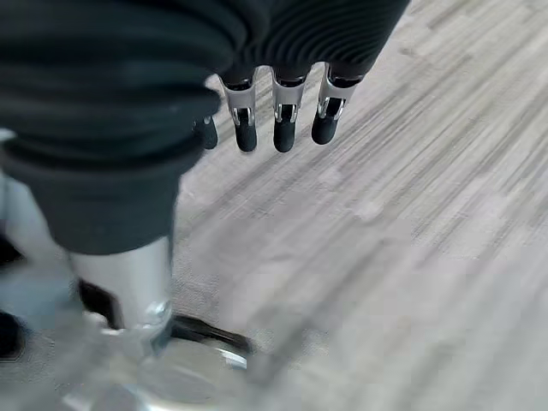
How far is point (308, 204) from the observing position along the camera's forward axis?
1.754 ft

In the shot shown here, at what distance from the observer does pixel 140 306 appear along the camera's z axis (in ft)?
0.272

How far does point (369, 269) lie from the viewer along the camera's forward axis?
1.601 ft

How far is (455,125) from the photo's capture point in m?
0.588

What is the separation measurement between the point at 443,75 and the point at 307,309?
0.629 meters

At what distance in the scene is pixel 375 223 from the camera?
1.695 feet

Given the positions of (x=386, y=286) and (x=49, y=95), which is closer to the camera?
(x=49, y=95)

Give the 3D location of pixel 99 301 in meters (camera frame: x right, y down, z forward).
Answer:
(-0.046, 0.024, 0.077)

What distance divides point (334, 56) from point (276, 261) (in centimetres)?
42.8

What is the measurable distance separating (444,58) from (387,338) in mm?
668

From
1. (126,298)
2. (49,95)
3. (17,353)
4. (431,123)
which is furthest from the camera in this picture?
(431,123)

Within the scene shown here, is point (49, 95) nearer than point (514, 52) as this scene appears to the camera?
Yes

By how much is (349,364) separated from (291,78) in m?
0.460

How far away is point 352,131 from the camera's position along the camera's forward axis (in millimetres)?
594

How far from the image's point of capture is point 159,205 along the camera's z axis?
70mm

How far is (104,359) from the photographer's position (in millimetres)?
453

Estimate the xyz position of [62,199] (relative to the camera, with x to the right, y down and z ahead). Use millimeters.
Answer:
(-37, -4, 51)

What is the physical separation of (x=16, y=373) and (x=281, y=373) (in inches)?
17.59

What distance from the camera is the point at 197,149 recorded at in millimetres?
81

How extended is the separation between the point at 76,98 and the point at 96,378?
0.546 metres

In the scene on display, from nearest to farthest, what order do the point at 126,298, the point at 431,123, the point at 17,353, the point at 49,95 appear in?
the point at 49,95 < the point at 126,298 < the point at 17,353 < the point at 431,123

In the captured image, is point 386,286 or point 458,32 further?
point 458,32

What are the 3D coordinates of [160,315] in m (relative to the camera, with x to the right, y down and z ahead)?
(-0.036, 0.035, 0.098)
